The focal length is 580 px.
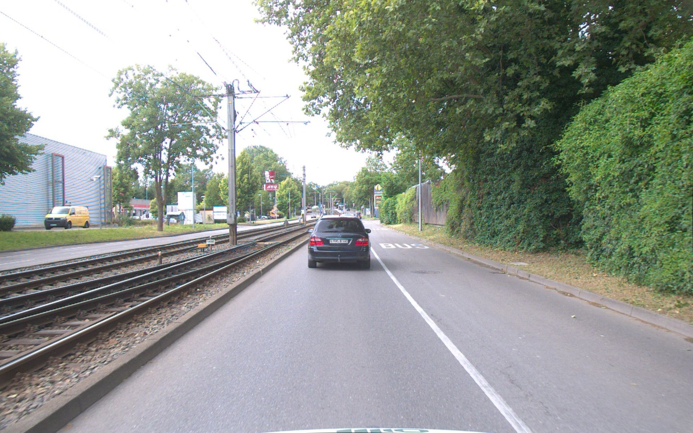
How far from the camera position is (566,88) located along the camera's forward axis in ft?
60.8

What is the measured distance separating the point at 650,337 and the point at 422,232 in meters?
32.9

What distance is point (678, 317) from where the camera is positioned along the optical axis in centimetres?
804

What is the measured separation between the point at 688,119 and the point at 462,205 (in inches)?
765

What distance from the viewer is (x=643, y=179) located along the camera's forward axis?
11.1 meters

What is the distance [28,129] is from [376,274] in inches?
1244

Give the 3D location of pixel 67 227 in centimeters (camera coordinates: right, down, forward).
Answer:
(-2364, 113, 4845)

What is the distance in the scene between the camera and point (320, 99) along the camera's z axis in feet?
75.8

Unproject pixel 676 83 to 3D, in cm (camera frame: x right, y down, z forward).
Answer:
(545, -207, 979)

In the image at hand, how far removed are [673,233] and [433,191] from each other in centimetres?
3208

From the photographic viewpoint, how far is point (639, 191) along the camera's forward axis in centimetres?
1118

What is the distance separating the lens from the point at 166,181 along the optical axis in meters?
52.2

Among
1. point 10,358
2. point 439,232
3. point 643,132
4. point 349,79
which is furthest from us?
point 439,232

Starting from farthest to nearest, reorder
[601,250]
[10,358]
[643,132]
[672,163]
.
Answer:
[601,250]
[643,132]
[672,163]
[10,358]

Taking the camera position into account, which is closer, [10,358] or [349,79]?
[10,358]

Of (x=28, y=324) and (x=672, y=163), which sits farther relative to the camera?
(x=672, y=163)

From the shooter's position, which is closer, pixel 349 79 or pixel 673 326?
pixel 673 326

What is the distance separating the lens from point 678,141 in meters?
9.61

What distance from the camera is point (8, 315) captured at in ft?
30.3

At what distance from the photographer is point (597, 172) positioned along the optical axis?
12023 millimetres

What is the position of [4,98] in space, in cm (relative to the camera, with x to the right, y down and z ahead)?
(-2149, -674, 3597)

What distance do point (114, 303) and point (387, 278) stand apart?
6552 millimetres

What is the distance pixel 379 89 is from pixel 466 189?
14.7 metres
